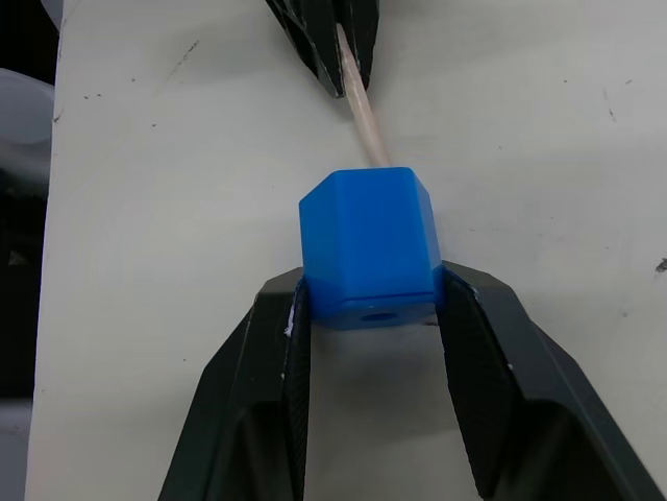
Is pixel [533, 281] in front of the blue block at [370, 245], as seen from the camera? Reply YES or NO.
NO
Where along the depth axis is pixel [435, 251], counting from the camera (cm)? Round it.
From the viewpoint of this photo, pixel [435, 251] is 9 centimetres away.
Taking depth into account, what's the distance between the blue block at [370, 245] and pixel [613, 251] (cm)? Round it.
A string stretched from the blue block at [370, 245] to pixel [613, 251] would measure 7 centimetres.
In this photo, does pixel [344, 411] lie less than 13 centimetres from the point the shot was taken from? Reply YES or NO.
YES
